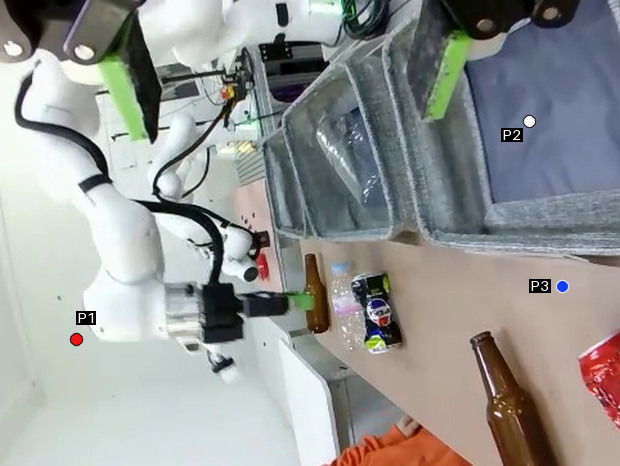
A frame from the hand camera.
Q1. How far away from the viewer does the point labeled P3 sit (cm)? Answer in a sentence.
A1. In this image, the depth of the point labeled P3 is roughly 39 cm.

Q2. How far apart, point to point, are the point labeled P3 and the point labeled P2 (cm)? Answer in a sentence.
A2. A straight line from the point labeled P3 to the point labeled P2 would be 15 cm long.

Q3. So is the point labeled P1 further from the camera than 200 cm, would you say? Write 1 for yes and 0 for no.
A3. 1

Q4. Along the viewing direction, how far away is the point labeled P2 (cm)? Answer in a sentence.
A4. The distance from the camera to the point labeled P2 comes out to 39 cm.

